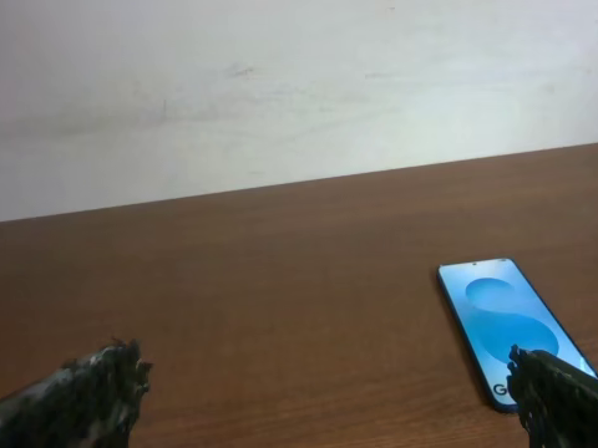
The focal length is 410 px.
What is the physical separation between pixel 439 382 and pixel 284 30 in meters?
0.46

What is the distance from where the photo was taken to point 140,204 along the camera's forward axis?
639 millimetres

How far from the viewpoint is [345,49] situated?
0.54 meters

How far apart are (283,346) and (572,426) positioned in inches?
11.14

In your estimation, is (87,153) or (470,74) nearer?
(470,74)

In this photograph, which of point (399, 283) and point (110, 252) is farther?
point (110, 252)

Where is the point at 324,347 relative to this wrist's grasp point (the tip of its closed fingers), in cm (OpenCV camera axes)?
(1.4, 6.8, 23.6)

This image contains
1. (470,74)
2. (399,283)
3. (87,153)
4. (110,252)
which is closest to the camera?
(399,283)

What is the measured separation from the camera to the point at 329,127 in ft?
1.95

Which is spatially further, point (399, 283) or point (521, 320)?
point (399, 283)

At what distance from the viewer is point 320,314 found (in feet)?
1.21

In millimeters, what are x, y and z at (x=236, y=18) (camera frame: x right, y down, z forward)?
(-79, -264, 525)

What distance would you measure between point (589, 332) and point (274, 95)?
1.521 feet

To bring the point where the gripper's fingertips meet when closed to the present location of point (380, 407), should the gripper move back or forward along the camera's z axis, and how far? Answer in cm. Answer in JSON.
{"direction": "forward", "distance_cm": 18.0}

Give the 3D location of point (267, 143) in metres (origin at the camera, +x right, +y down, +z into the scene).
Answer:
(-0.045, -0.119, 0.604)

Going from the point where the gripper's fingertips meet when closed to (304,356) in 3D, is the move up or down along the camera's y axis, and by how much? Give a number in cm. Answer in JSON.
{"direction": "down", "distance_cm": 7.3}

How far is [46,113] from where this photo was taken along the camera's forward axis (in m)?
0.58

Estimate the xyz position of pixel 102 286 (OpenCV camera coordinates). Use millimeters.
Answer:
(-211, 68, 457)

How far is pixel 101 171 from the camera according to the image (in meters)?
0.62

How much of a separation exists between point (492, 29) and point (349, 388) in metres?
0.51

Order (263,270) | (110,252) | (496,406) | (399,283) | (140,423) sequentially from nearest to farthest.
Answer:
(496,406), (140,423), (399,283), (263,270), (110,252)

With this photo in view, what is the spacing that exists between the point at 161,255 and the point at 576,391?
1.566 ft

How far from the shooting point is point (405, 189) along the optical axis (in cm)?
56.0

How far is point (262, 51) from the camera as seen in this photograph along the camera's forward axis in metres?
0.55

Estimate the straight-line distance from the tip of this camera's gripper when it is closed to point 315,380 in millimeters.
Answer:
226

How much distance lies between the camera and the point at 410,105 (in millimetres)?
580

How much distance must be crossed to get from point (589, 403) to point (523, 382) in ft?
0.08
